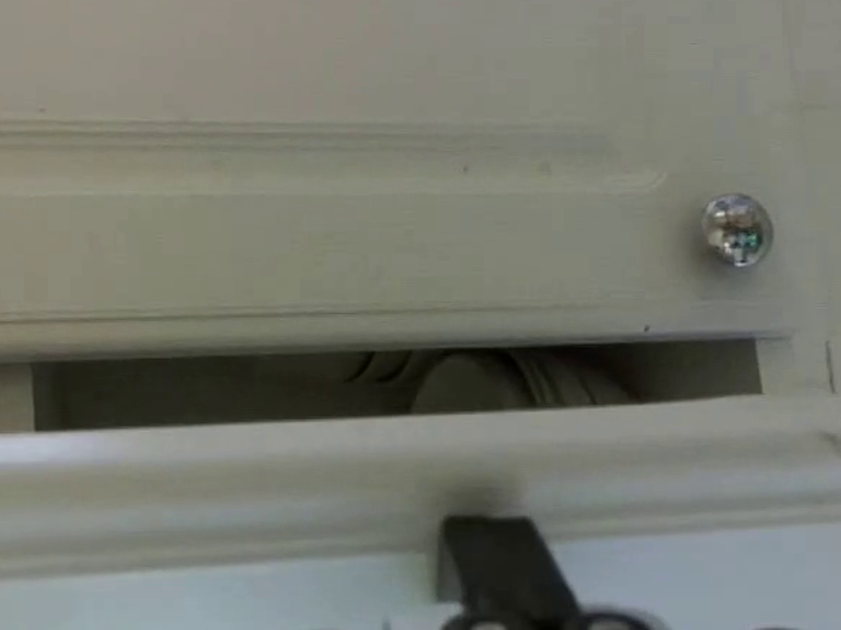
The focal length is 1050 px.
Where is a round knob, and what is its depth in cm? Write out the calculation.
Location: (736, 230)
Edges: (728, 194), (747, 268)
Size in the image = √((747 − 728)² + (268 − 194)²) = 76 px
True size ≈ 3.2 cm
Distance from the camera = focal length × true size / size in the image = 1050 × 3.2 / 76 = 44.2 cm
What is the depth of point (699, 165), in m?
0.446
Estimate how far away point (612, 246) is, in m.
0.433
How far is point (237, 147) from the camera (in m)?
0.410
